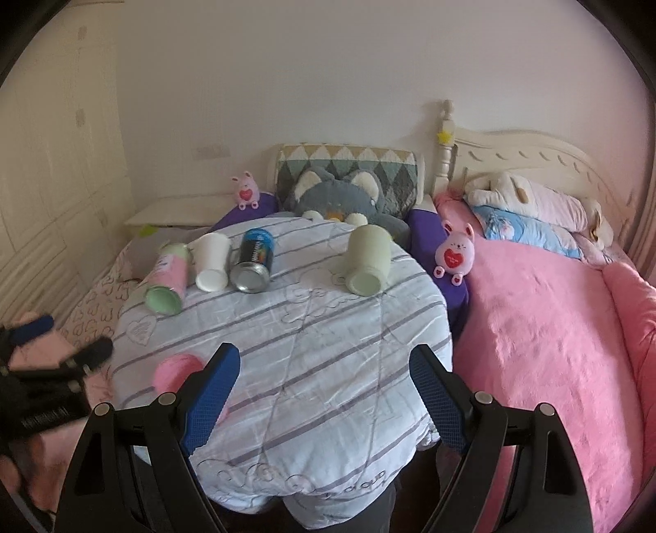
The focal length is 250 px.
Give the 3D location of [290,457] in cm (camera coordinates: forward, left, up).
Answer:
(19.7, 3.1, -16.8)

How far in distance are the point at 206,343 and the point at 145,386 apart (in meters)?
0.108

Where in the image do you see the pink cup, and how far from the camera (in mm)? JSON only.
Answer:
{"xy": [176, 371], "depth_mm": 208}

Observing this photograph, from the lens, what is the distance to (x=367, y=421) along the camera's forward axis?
0.227 metres

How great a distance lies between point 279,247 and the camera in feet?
1.612

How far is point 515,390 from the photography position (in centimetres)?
37.4

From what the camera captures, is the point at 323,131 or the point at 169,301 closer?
the point at 169,301

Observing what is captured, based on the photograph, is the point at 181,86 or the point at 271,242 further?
the point at 181,86

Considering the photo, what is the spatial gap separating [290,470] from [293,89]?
1.408m

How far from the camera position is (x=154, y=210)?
4.549 ft

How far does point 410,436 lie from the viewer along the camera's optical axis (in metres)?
0.226

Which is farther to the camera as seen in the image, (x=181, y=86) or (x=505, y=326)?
(x=181, y=86)

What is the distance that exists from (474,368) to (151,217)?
176.5cm

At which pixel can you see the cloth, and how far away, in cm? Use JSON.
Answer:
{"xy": [308, 328], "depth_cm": 33.1}

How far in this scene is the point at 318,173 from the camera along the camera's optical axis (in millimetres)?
1010

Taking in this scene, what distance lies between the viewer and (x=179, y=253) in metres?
0.385

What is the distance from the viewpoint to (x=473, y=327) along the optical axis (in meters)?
0.574

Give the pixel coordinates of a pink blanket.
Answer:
(545,328)

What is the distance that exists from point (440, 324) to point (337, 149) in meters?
1.011

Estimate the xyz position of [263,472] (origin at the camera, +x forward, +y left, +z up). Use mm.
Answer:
(186, 58, -183)
